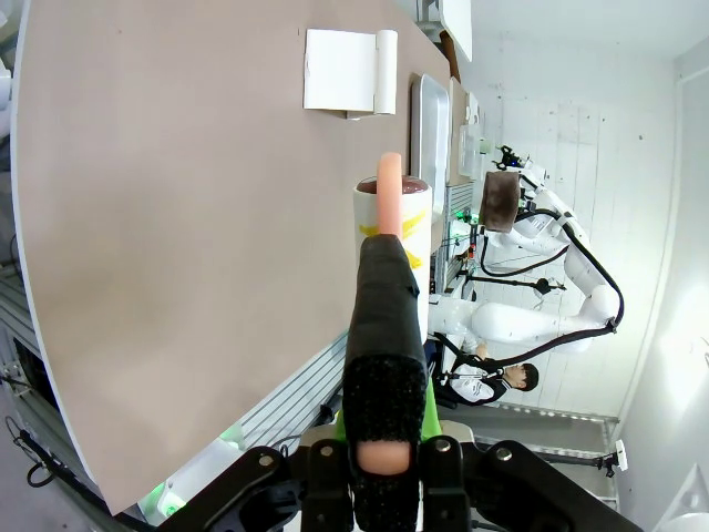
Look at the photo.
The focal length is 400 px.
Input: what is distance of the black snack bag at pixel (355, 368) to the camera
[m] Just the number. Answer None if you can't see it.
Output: None
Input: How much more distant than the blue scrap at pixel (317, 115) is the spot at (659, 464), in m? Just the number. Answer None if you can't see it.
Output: None
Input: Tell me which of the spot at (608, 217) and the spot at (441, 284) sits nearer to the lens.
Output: spot at (441, 284)
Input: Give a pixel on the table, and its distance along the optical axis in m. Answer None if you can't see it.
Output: (167, 222), 0.30 m
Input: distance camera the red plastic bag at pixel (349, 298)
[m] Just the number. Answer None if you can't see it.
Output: None
